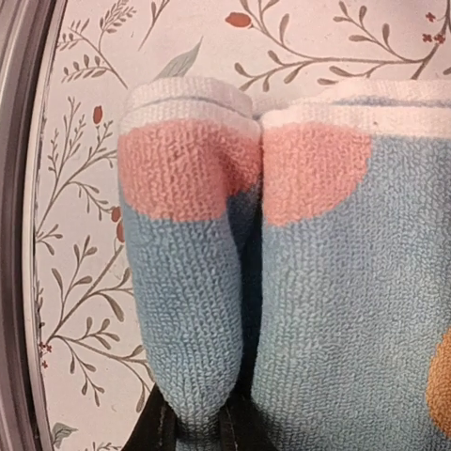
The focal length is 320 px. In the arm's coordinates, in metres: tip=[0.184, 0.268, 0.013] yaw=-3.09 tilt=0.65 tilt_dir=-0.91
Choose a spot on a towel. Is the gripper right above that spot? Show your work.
Towel: pixel (348, 220)
Where the gripper would land: (198, 386)
Offset right in the picture ≈ 0.044 m
Offset up in the picture ≈ 0.050 m
Picture right, in the arm's axes = (cos(yaw), sin(yaw)) = (cos(-3.09), sin(-3.09)) = (-0.999, -0.052)
Picture up, in the arm's axes = (-sin(yaw), cos(yaw)) = (0.052, -0.999)
Move = offset right × picture right + offset up × picture up = 0.044 × (-0.999, -0.052) + 0.050 × (0.052, -0.999) = (-0.041, -0.052) m
New position = tip + move = (0.184, 0.268) + (-0.041, -0.052) = (0.143, 0.216) m
Length of the move = √((-0.041)² + (-0.052)²) = 0.066 m
Lined up (within 0.02 m)? 0.066 ≥ 0.02, so no
